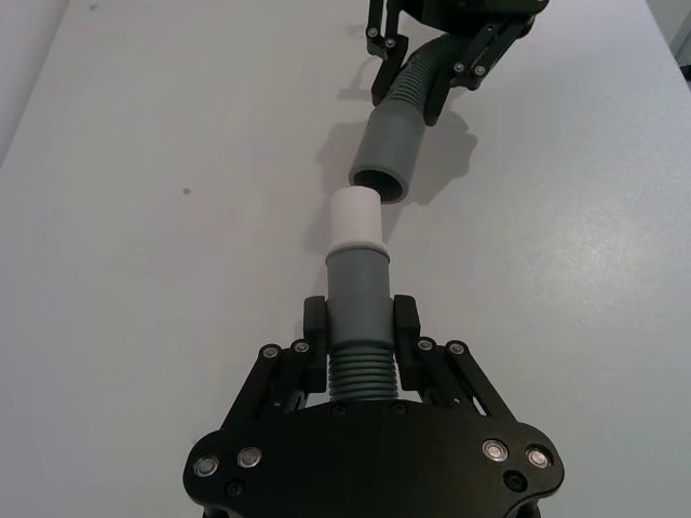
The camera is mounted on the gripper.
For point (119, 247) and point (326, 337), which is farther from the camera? point (119, 247)
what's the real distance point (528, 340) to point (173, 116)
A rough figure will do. roughly 31 centimetres
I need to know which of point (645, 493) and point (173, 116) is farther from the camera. point (173, 116)
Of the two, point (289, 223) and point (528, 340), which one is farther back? point (289, 223)
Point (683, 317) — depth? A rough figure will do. roughly 23 centimetres
